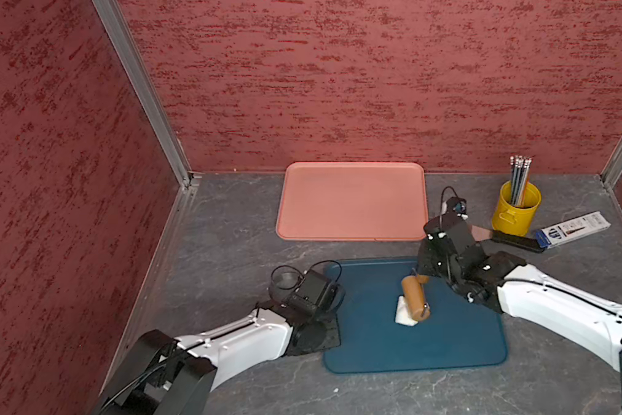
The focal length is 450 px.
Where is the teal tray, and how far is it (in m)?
(455, 332), 0.934 m
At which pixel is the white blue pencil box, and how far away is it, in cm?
(554, 234), 109.5 cm
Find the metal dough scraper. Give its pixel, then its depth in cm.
(503, 238), 108.5 cm
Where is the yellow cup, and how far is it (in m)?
(508, 218), 1.042 m
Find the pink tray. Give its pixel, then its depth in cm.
(319, 200), 118.1 cm
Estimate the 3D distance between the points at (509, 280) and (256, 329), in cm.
34.7
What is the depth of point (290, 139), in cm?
118.1
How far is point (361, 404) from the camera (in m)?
0.849
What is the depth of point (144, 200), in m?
1.070
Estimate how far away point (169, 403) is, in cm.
44.5
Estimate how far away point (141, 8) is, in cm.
91.4
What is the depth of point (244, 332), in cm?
57.0
